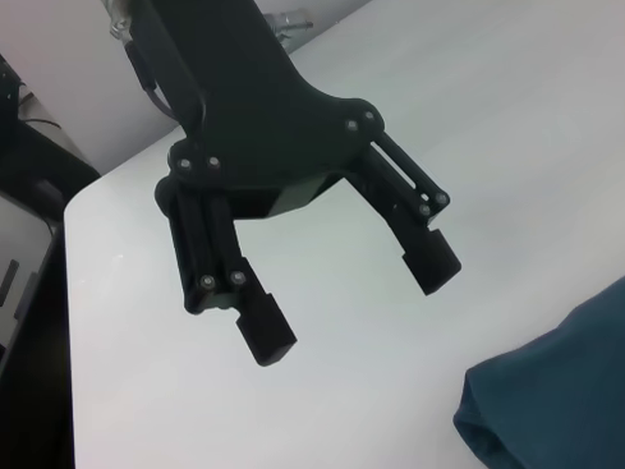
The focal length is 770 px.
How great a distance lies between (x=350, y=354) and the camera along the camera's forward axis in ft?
1.494

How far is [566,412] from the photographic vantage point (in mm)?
303

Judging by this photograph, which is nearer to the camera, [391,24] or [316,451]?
[316,451]

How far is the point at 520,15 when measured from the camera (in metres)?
0.639

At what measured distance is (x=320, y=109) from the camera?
0.276 meters

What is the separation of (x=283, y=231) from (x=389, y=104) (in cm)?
14.9

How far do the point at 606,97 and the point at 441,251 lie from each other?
0.937 ft

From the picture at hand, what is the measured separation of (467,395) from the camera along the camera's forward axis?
336mm

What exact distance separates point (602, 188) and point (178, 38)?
11.19 inches

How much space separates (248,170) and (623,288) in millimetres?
174

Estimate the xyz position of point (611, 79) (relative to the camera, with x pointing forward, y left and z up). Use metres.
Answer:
(0.520, -0.200, 0.104)

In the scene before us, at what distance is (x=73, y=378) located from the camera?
57.7 cm

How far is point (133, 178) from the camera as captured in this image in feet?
2.562

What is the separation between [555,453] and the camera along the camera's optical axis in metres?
0.294

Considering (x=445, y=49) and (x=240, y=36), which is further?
(x=445, y=49)

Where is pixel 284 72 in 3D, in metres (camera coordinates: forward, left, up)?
(0.278, 0.010, 0.059)

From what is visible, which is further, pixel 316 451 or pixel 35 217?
pixel 35 217
